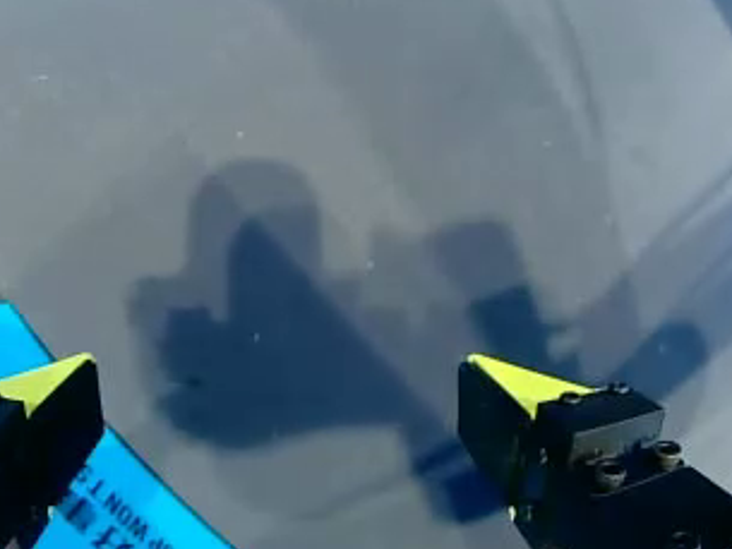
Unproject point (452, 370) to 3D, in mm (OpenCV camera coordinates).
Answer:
(50, 56, 289)

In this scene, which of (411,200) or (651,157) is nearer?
(411,200)

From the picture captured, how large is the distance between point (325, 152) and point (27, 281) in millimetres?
188

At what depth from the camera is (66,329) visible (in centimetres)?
25.1

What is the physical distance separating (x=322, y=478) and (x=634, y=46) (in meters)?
0.35

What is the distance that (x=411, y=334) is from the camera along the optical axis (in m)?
0.28

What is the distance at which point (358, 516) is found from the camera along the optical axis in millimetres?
285

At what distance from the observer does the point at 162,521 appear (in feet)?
0.77

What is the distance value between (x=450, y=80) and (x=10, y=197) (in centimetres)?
27.0

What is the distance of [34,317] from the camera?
9.74 inches

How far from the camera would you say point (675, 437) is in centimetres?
32.6

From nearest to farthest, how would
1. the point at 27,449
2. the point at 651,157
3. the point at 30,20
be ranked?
the point at 27,449 → the point at 30,20 → the point at 651,157

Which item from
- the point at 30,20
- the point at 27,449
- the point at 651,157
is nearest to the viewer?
the point at 27,449

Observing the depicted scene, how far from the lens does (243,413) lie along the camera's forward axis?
270mm

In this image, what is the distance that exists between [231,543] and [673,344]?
12.52 inches

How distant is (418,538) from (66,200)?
0.29m

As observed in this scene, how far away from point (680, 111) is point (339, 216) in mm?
268

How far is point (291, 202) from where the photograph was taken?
268 millimetres

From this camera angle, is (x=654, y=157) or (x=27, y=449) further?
(x=654, y=157)

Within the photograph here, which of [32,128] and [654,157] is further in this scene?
[654,157]

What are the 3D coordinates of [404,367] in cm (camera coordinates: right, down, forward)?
(2.2, 5.3, 28.4)

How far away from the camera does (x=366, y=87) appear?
0.893 feet

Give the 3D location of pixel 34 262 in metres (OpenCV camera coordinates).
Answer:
(-0.186, 0.001, 0.246)
